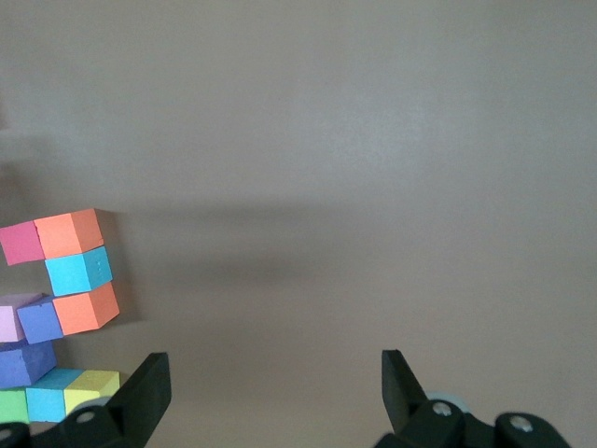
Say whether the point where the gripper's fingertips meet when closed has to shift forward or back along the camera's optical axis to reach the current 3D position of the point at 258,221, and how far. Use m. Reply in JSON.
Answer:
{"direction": "forward", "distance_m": 0.410}

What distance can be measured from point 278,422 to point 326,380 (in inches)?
4.63

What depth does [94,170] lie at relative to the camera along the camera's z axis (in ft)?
1.88

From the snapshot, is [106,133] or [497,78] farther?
[106,133]

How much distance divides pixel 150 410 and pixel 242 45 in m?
0.52

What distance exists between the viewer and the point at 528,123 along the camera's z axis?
20.86 inches

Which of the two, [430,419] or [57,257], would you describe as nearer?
[430,419]

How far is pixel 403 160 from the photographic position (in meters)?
0.55

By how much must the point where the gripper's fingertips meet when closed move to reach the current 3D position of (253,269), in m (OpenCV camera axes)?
(-0.066, 0.011, 0.423)

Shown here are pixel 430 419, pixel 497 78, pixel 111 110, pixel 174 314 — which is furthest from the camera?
pixel 174 314

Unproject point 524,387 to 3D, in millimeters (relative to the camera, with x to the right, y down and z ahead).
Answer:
(374, 271, 597)

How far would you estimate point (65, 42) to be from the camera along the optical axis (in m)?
0.54

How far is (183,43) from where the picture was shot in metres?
0.54

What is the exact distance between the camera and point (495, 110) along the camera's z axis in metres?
0.53

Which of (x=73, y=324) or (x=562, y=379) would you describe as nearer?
(x=73, y=324)

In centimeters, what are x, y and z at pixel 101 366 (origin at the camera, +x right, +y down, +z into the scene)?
(-35.1, 24.8, 62.9)

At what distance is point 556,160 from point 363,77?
1.034ft

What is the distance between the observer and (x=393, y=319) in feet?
1.93

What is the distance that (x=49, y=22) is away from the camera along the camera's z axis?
54.0 centimetres

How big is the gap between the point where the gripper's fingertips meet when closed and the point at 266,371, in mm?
491

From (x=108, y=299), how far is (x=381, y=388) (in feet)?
1.56

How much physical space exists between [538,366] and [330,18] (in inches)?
25.25

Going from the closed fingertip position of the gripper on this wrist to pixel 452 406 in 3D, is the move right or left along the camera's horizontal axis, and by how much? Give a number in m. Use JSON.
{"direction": "right", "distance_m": 0.055}

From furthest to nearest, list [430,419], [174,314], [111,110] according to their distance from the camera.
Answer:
[174,314], [111,110], [430,419]

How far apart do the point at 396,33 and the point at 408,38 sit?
0.02 m

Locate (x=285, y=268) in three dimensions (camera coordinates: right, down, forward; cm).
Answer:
(-2.4, 6.9, 58.4)

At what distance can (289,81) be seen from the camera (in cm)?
53.7
